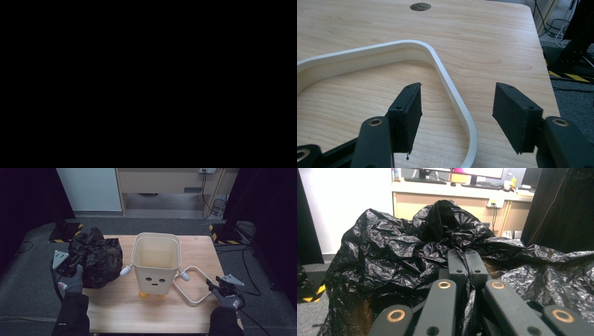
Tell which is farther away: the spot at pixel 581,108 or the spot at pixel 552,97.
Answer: spot at pixel 581,108
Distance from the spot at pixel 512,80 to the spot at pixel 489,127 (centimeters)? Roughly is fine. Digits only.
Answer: 8
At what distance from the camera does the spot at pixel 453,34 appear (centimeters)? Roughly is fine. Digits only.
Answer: 27
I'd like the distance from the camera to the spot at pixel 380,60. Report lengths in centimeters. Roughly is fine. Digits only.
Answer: 21
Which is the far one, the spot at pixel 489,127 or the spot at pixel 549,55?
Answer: spot at pixel 549,55
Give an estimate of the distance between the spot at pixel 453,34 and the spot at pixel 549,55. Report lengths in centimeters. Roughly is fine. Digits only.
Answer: 118
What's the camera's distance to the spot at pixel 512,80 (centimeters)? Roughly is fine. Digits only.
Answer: 20
